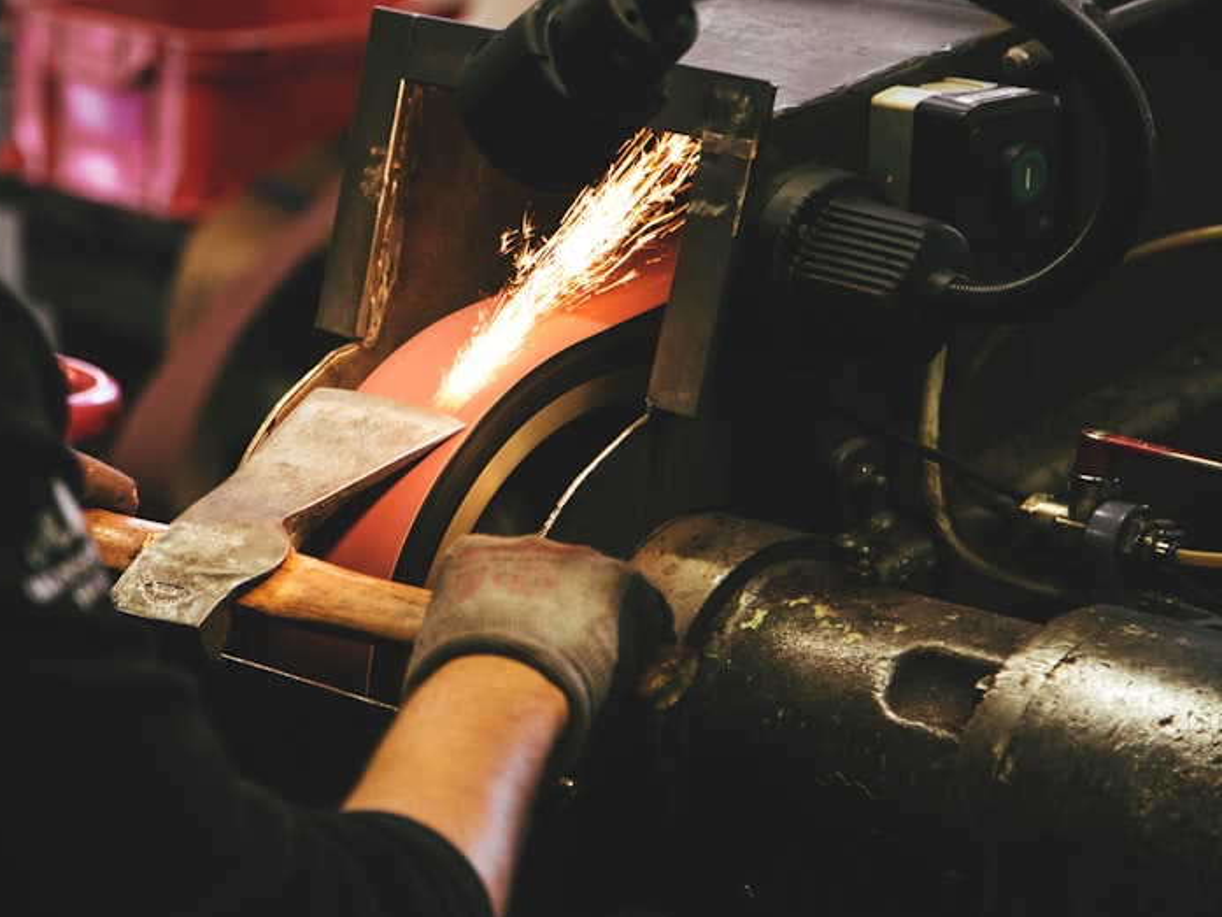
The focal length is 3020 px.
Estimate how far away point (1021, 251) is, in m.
1.73
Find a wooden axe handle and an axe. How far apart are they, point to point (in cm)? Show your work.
Wooden axe handle: at (358, 604), depth ≈ 147.2 cm
Axe: at (274, 530), depth ≈ 152.9 cm
Offset across the image ≈ 5.4 cm
Depth offset = 152.9 - 147.2 = 5.7 cm
Total distance = √(offset across the image² + depth offset²) = √(5.4² + 5.7²) = 7.9 cm
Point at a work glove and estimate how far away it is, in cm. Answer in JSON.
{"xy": [542, 618], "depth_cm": 138.8}
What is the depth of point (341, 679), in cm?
159.3
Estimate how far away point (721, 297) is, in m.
1.59
